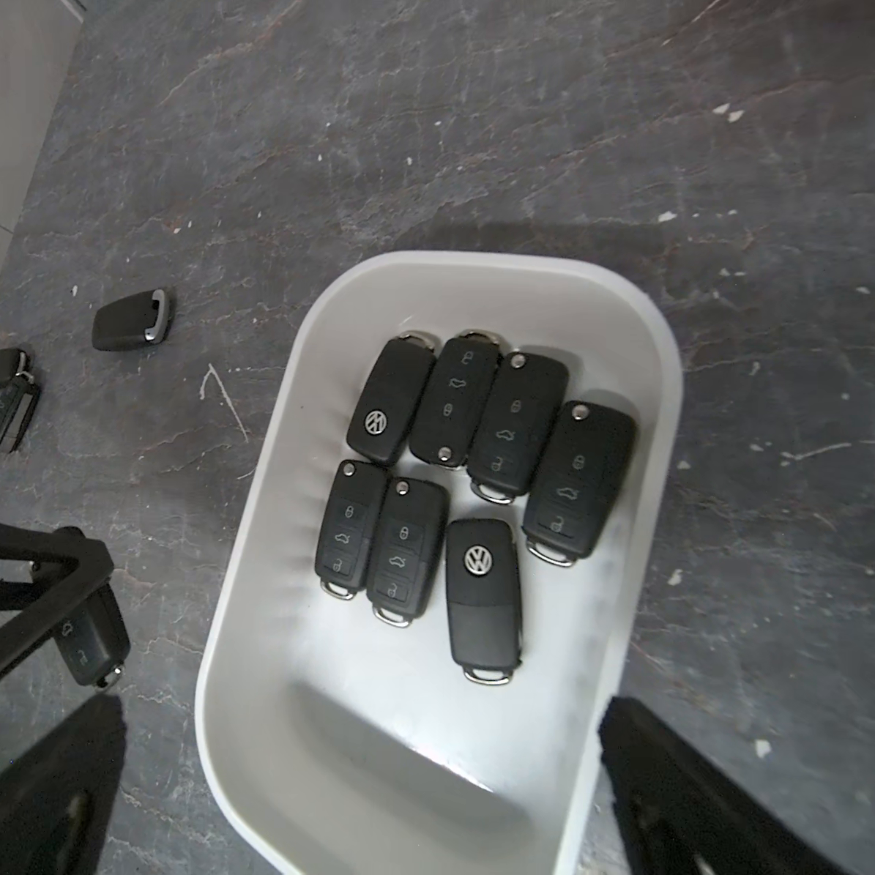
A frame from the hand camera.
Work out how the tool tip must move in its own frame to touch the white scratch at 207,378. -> The gripper should go 120 mm left, 37 mm down and 274 mm forward.
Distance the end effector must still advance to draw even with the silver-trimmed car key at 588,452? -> 129 mm.
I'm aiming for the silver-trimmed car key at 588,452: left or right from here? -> The silver-trimmed car key at 588,452? right.
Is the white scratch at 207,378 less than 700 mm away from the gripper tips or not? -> yes
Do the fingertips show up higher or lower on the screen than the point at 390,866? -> In the image, the fingertips appear higher than the point at 390,866.
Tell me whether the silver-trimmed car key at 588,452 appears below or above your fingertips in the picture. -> In the picture, the silver-trimmed car key at 588,452 is above the fingertips.
